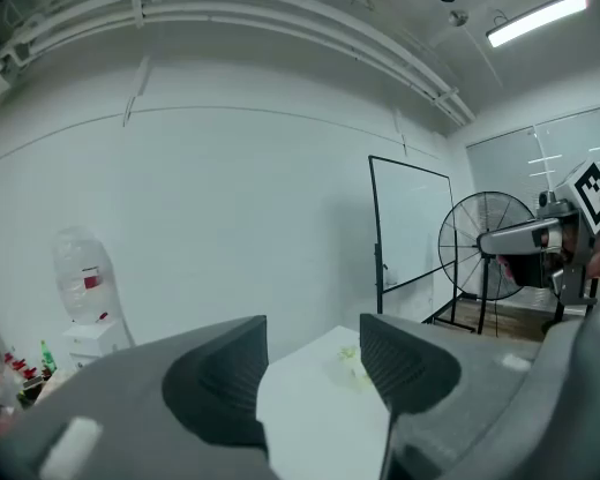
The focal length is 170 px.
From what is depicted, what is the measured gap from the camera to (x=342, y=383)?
0.46 m

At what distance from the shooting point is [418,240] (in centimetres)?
111.3

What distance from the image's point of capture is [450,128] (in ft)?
5.94

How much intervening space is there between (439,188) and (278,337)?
177.7cm

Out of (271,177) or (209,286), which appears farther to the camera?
(271,177)

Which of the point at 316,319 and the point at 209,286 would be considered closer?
the point at 209,286

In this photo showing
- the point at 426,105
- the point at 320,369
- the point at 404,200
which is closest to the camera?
the point at 320,369

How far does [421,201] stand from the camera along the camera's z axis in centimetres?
113.7

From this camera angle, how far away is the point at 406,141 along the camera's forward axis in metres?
1.53

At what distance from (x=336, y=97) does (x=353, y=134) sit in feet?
1.26

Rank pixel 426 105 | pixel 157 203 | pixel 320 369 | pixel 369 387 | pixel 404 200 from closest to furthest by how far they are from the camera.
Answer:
pixel 369 387, pixel 320 369, pixel 157 203, pixel 404 200, pixel 426 105

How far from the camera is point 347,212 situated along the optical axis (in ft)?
4.08

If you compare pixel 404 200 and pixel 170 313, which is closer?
pixel 170 313

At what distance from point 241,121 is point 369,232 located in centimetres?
123.2

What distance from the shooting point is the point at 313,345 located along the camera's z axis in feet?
2.29

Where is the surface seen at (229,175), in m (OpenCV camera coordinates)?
(-0.424, -0.375, 0.956)

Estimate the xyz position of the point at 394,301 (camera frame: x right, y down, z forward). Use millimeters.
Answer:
(844, 571, 1413)

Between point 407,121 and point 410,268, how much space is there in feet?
5.75

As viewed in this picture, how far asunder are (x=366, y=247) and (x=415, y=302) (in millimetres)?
929

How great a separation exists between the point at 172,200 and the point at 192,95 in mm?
732

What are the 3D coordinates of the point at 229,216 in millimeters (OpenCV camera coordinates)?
(-410, -134, 963)

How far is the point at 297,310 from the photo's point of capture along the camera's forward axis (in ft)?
3.63

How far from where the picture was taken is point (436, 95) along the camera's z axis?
1.21m
